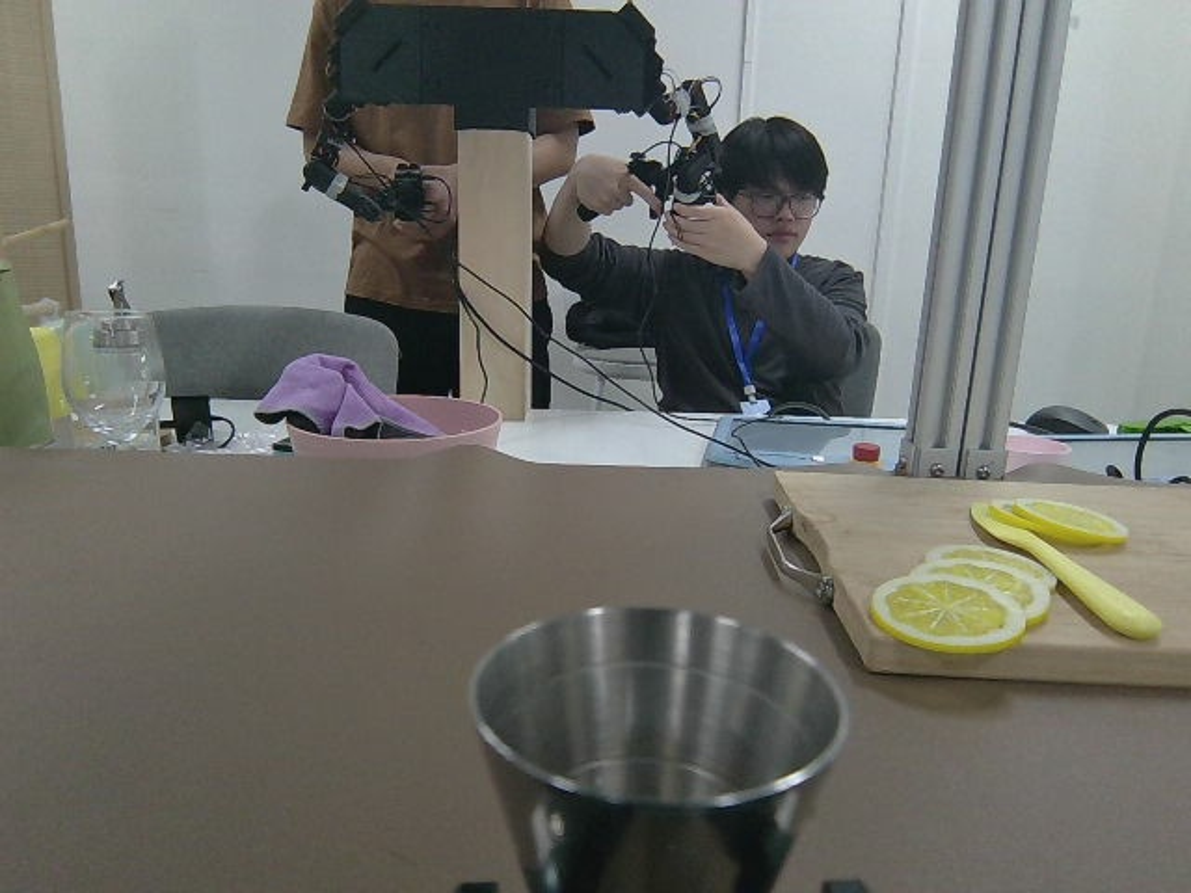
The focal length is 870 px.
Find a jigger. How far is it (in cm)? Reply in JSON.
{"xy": [659, 739], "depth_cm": 13.1}
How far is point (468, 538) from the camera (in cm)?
49.0
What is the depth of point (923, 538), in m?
0.46
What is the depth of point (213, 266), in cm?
240.5
